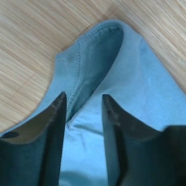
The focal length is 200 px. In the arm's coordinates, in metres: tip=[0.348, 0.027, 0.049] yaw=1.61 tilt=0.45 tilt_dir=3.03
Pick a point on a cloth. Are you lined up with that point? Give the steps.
Cloth: at (130, 77)
Going straight down, the gripper lands at: (83, 80)
Offset right in the picture: about 0.041 m
Offset up in the picture: about 0.003 m
Picture right, in the arm's axes = (cos(yaw), sin(yaw)) = (cos(1.61), sin(1.61)) = (-0.039, 0.999)
Picture up, in the arm's axes = (-sin(yaw), cos(yaw)) = (-0.999, -0.039)
Move = offset right * picture right + offset up * picture up = 0.041 * (-0.039, 0.999) + 0.003 * (-0.999, -0.039) = (-0.005, 0.041) m
New position = tip + move = (0.348, 0.027) + (-0.005, 0.041) = (0.343, 0.068) m
Distance to move = sqrt((-0.005)^2 + 0.041^2) = 0.041 m
Lined up (within 0.02 m)? 0.041 >= 0.02, so no
